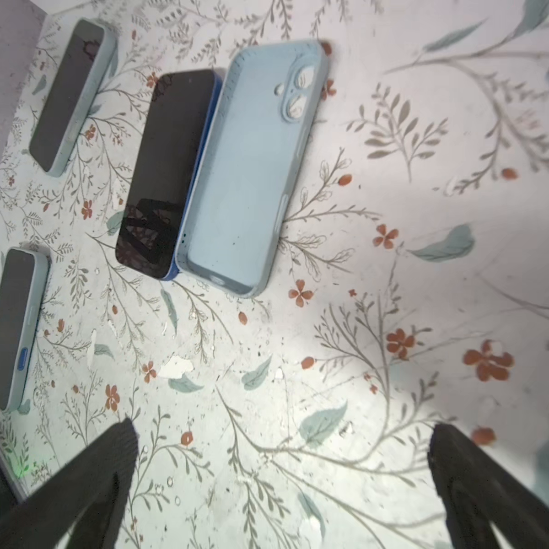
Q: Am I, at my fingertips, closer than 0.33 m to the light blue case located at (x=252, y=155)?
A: Yes.
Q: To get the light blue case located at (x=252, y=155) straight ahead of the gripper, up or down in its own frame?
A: Up.
